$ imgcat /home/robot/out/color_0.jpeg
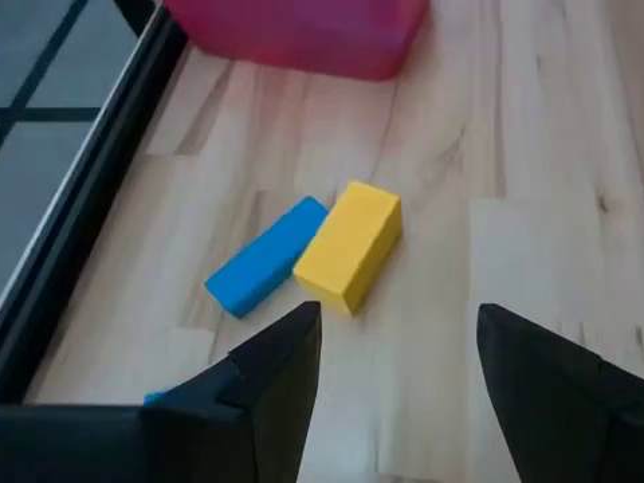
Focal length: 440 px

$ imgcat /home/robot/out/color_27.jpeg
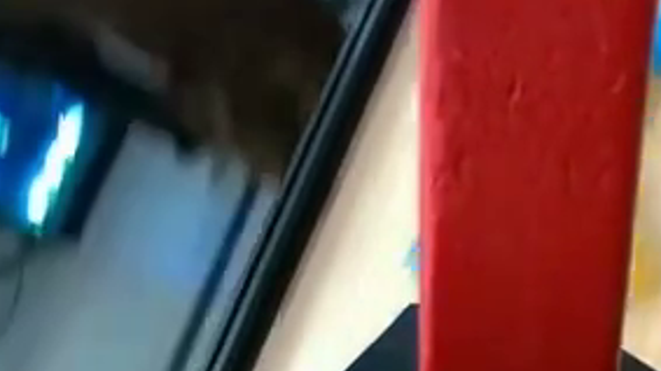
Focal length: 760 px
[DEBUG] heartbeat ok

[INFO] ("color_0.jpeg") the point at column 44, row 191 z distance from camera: 1.59 m.
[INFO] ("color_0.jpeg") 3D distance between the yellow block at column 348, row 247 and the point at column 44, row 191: 1.69 m.
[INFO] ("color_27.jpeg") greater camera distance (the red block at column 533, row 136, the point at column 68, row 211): The point at column 68, row 211.
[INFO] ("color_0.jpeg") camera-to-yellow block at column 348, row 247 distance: 0.22 m.
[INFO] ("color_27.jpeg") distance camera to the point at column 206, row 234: 2.12 m.
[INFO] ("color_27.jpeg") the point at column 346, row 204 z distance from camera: 0.44 m.
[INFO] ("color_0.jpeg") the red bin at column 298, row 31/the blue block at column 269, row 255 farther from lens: The red bin.
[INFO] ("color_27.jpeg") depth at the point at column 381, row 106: 0.46 m.
